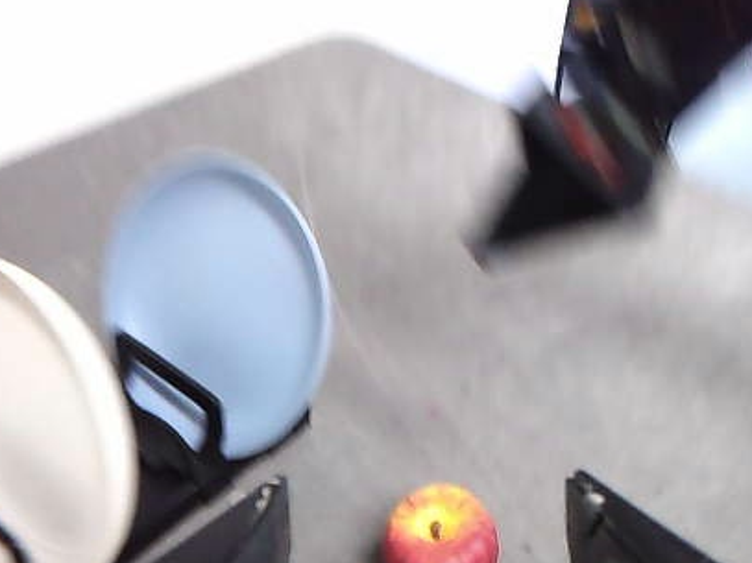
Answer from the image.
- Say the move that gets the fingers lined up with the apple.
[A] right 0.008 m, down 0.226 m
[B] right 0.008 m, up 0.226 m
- [A] right 0.008 m, down 0.226 m
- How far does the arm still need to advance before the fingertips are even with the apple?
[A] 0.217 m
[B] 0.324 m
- [B] 0.324 m
